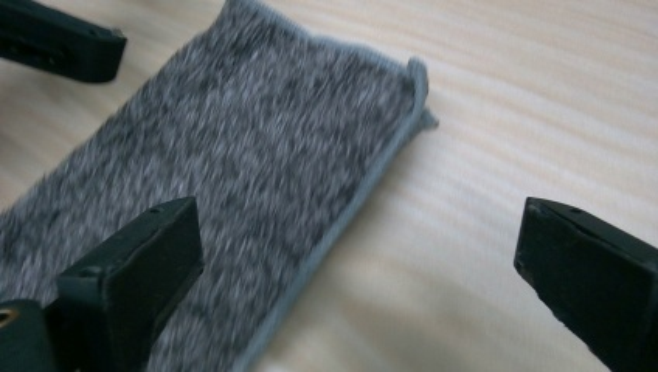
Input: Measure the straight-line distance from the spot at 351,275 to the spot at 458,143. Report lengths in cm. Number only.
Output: 7
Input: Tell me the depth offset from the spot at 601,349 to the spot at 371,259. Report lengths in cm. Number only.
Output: 7
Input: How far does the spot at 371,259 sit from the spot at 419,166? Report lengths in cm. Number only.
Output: 5
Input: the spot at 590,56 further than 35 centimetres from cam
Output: No.
